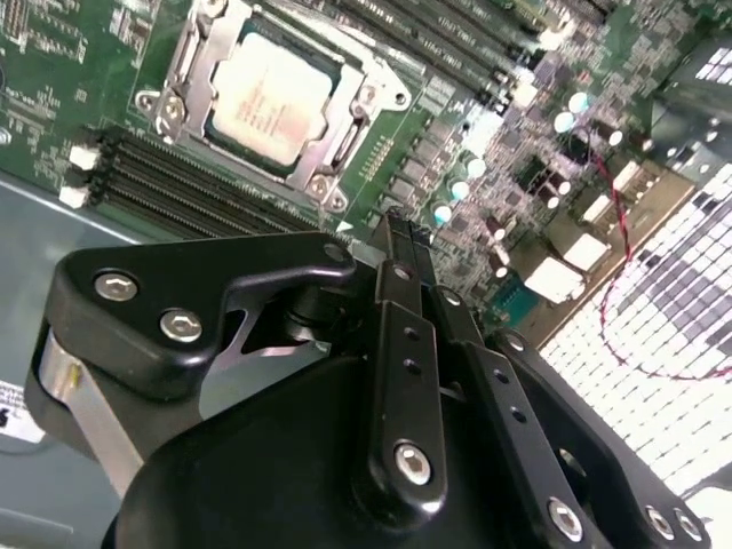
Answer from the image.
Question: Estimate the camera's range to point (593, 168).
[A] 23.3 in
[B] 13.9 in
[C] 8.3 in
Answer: C

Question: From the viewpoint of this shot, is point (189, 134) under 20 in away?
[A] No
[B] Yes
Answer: B

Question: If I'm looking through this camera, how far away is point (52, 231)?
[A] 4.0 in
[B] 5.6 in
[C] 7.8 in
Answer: C

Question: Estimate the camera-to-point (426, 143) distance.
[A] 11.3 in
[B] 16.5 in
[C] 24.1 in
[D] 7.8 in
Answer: D

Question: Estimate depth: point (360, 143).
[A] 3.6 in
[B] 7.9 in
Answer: B

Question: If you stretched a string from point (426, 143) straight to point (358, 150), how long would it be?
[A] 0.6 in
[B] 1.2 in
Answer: B

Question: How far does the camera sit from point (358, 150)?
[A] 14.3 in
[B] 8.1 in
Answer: B

